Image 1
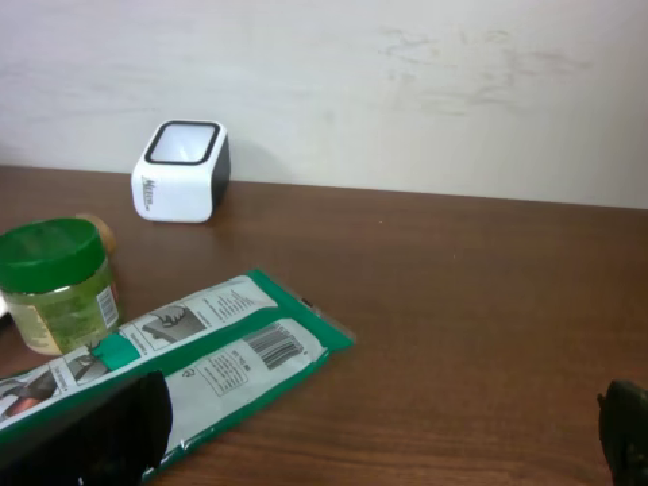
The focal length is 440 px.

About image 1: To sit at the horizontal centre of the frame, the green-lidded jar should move right.
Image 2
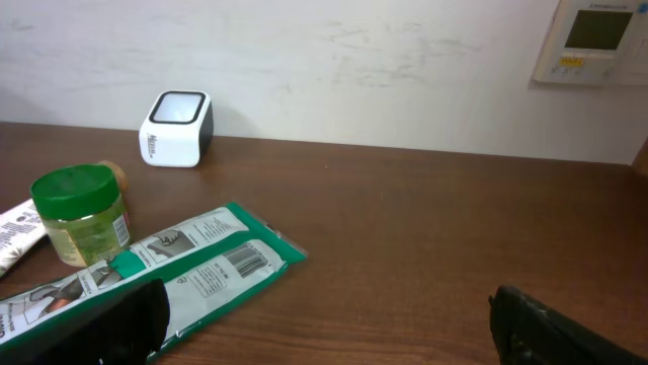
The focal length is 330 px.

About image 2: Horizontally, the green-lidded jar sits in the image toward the left.
